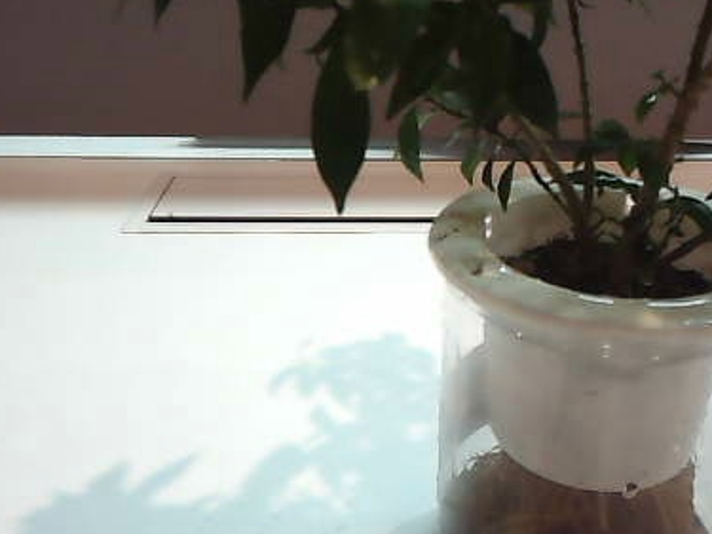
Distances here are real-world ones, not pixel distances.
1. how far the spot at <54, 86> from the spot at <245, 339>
roughly 353 millimetres
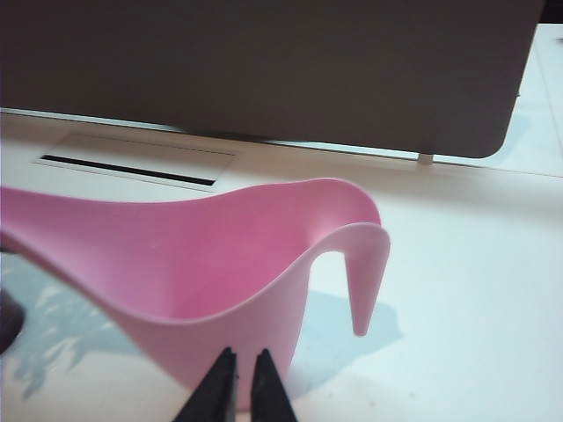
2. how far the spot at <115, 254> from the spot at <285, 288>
roughly 134 millimetres
